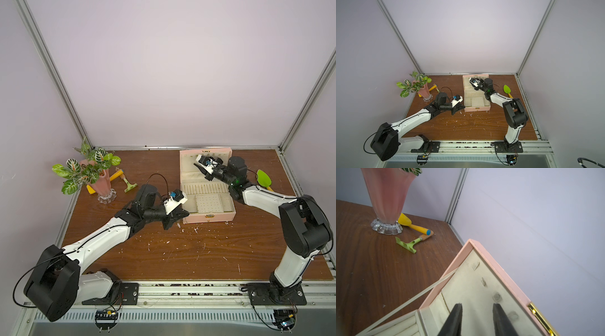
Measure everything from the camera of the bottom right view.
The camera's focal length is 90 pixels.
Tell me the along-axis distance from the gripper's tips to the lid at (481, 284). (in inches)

1.7 in

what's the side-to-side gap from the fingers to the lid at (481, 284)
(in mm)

right by 12 mm

